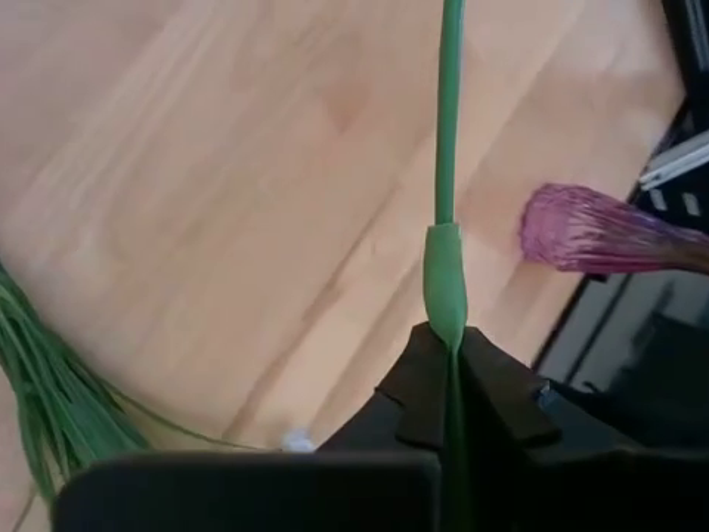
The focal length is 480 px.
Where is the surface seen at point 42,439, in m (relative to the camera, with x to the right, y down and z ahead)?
(-0.137, 0.077, 0.223)

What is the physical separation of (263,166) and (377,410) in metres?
0.201

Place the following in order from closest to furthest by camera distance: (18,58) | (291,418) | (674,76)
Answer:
(18,58), (291,418), (674,76)

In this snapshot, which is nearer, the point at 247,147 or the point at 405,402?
the point at 405,402

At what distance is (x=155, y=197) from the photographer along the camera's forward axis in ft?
0.744

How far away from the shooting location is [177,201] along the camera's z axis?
232mm

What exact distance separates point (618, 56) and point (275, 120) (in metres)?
0.309

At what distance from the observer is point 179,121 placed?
0.734 feet

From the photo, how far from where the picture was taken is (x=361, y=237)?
29.0 cm

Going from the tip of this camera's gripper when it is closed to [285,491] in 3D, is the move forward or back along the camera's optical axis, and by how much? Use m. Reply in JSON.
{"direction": "back", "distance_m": 0.072}

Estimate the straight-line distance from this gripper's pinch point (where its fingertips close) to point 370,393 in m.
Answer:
0.228

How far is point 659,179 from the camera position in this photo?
17.96 inches

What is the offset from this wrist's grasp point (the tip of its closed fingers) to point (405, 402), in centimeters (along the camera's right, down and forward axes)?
(-1.3, 0.0, -3.9)

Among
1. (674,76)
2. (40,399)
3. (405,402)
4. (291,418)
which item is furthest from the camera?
(674,76)

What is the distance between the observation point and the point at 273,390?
285 mm

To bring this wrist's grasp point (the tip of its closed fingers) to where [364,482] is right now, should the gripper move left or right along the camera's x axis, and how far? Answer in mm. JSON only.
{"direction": "left", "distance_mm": 20}

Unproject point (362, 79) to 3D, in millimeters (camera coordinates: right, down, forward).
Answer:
(5, -103, 265)

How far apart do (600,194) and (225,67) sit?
272 millimetres

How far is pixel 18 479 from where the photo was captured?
8.94 inches

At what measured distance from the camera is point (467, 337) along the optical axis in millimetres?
94

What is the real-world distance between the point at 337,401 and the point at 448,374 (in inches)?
9.50

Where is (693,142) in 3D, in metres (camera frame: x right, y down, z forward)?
(0.338, -0.123, 0.446)

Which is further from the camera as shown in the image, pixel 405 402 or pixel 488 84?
pixel 488 84

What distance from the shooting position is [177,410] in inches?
10.15

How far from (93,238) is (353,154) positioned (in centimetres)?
13.6

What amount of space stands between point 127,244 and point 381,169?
0.463ft

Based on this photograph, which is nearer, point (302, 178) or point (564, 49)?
point (302, 178)
